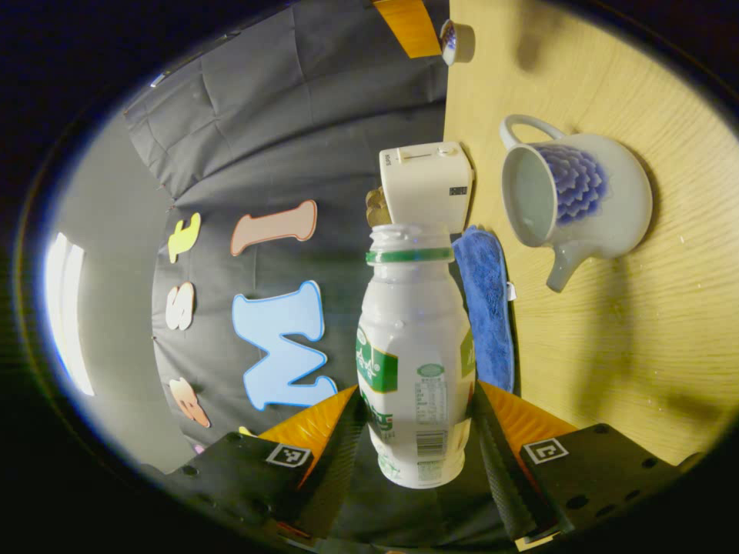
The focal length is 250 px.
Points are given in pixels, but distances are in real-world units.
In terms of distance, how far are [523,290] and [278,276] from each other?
590 millimetres

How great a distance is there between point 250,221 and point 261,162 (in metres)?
0.293

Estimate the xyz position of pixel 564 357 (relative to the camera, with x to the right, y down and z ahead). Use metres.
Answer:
(0.169, 0.083, 0.156)

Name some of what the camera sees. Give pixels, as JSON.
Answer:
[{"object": "table", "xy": [650, 308]}, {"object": "bright strip light", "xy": [65, 308]}, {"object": "water bottle", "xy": [415, 362]}]

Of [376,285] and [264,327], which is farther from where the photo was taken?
[264,327]

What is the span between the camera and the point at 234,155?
0.783m

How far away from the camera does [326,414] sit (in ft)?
0.329

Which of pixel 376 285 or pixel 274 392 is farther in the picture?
pixel 274 392

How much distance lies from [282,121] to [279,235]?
46.8 cm

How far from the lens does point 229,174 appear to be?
2.762ft

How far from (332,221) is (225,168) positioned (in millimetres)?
679

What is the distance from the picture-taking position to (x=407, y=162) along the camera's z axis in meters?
0.357

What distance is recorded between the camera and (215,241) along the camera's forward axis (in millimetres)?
772

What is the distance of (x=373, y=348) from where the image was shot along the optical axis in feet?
0.312

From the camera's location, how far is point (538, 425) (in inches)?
2.58

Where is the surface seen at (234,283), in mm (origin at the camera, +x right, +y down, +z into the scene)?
(-429, 21, 693)

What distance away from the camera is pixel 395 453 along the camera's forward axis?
0.097 m
